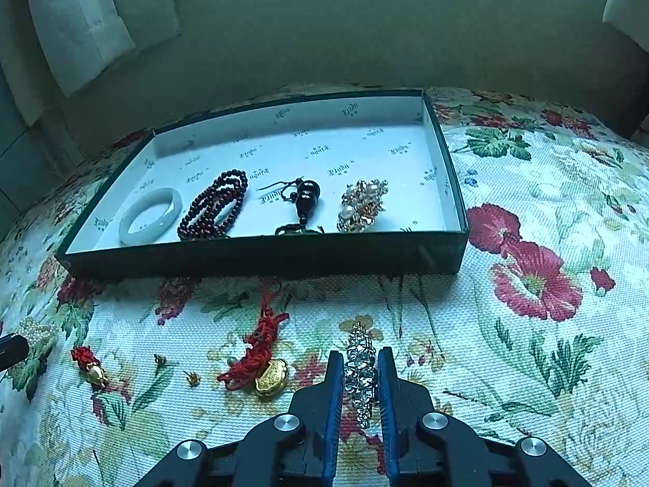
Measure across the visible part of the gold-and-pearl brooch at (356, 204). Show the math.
True size ≈ 3.0 cm
Endpoints: (341, 202), (383, 210)
Size in pixels = √((383 − 341)² + (210 − 202)²) = 43 px
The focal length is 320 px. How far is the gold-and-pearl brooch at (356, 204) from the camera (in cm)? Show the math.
Distance = focal length × true size / size in pixels = 320 × 3.0 / 43 = 22.3 cm
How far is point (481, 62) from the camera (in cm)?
42.8
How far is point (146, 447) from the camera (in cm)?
13.0
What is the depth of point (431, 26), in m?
0.391
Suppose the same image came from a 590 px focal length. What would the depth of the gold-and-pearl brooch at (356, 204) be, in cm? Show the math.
Distance = focal length × true size / size in pixels = 590 × 3.0 / 43 = 41.2 cm
